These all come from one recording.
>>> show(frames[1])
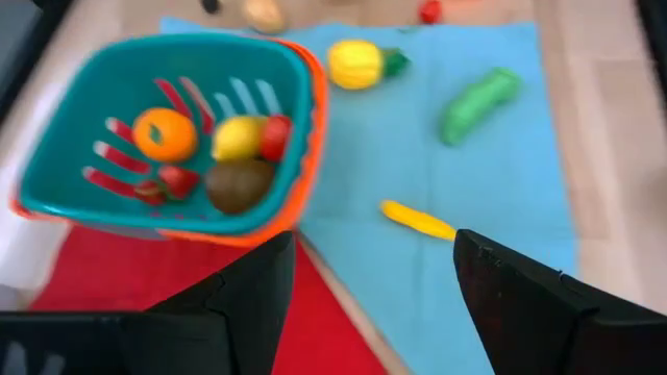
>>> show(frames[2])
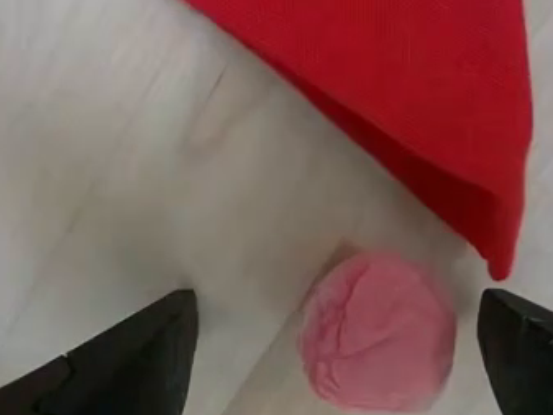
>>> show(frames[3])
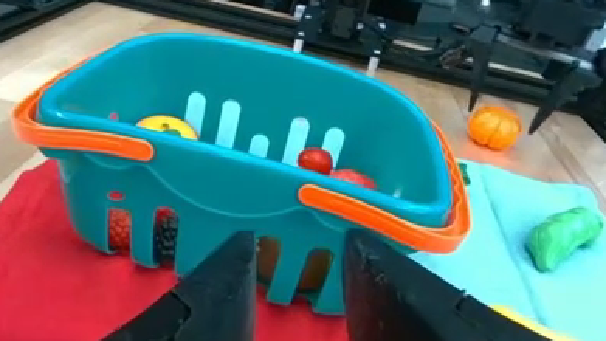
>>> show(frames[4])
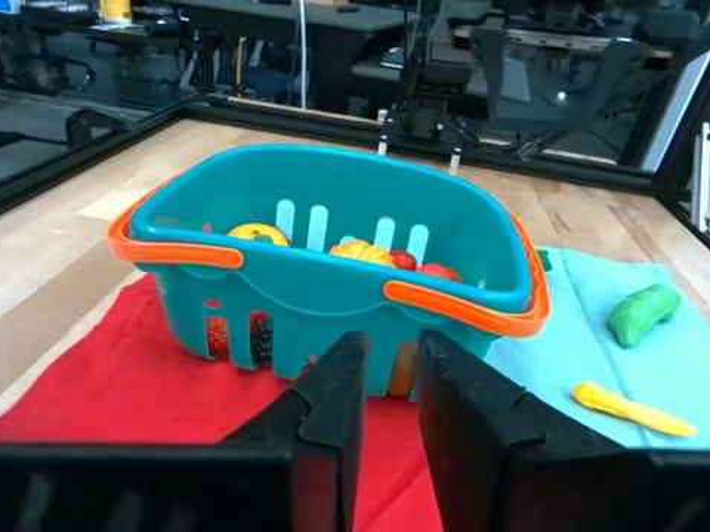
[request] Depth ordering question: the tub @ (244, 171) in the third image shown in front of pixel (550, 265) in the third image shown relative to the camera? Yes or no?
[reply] yes
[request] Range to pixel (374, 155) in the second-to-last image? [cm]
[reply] 36.3 centimetres
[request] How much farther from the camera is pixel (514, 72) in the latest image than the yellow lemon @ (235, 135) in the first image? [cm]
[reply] 11.9 centimetres
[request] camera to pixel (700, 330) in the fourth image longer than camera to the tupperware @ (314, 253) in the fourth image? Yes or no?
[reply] yes
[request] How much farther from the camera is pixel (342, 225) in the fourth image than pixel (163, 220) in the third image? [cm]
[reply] 12.0 centimetres
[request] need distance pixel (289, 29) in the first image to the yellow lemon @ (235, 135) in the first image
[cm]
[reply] 17.7 centimetres
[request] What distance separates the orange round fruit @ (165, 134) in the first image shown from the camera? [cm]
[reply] 31.1 centimetres
